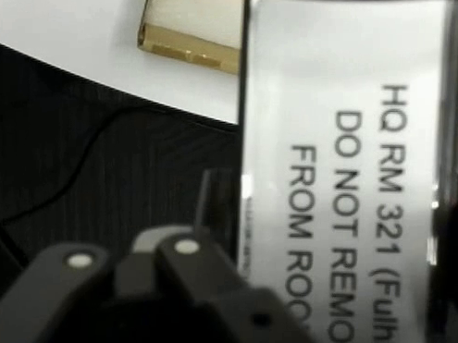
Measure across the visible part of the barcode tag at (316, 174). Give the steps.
Physical size ≈ 4.3 cm
Opposite edges: (242, 172), (453, 179)
Size in the image = √((453 − 242)² + (179 − 172)²) = 211 px
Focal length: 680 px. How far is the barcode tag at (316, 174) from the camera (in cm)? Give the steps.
Distance = focal length × physical size / size in the image = 680 × 4.3 / 211 = 13.9 cm
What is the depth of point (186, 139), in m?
1.355
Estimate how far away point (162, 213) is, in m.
1.431
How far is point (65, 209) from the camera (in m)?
1.424
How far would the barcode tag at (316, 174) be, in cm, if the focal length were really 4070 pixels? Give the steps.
Distance = focal length × physical size / size in the image = 4070 × 4.3 / 211 = 82.9 cm
